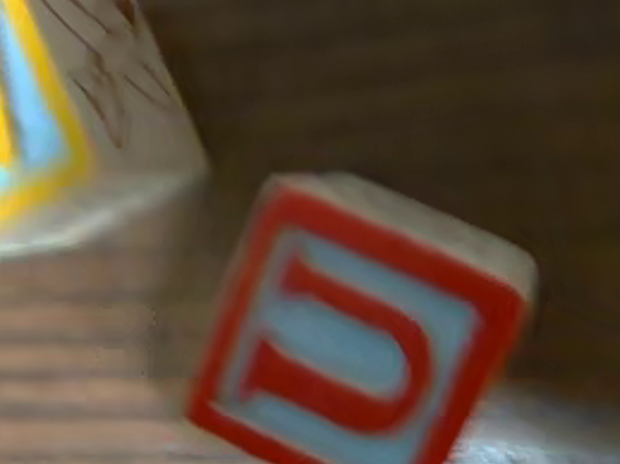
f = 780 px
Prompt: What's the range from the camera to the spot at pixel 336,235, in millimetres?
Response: Approximately 82 mm.

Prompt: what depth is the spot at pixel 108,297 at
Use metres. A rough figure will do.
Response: Depth: 0.13 m.

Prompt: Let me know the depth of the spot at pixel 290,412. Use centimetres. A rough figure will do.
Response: 9 cm from the camera.

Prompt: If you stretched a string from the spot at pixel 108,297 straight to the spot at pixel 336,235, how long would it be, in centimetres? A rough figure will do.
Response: About 6 cm, straight-line.

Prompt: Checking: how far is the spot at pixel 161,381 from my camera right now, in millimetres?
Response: 125 mm from the camera.

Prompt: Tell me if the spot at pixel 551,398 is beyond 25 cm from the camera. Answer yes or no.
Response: No

